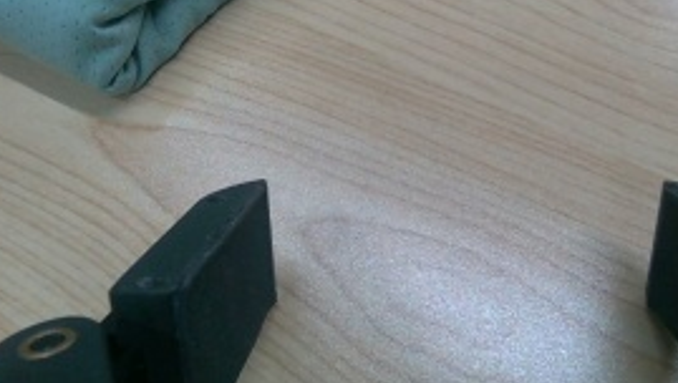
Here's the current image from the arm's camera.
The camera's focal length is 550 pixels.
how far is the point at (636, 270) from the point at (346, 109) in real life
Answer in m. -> Around 0.072m.
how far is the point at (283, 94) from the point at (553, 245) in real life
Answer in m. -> Around 0.071m.
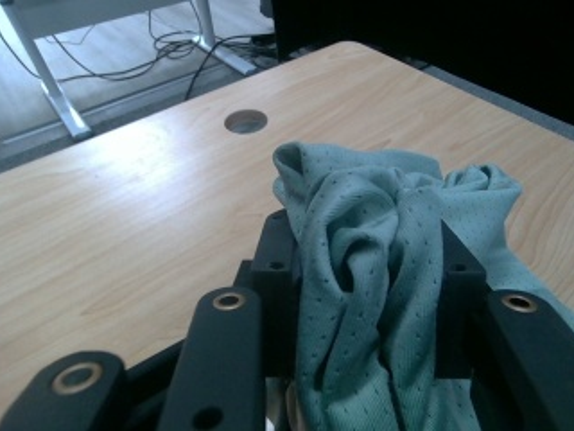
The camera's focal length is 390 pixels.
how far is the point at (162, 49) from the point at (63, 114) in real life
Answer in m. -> Around 0.693m.
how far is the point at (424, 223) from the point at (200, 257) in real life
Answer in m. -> Around 0.262m.
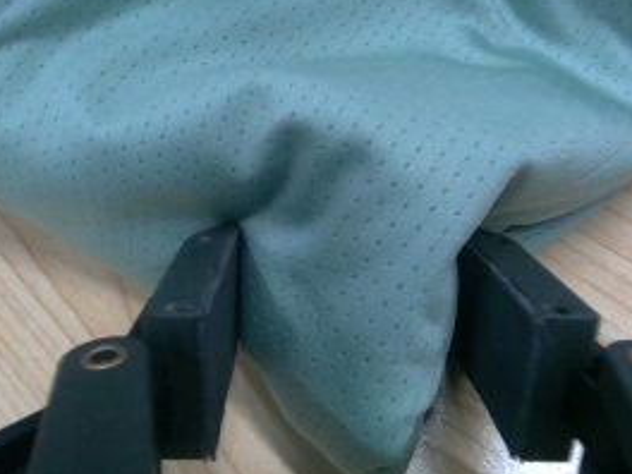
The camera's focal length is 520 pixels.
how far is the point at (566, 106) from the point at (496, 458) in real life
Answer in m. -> Around 0.066m.
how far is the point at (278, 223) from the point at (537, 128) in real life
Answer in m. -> Around 0.045m.
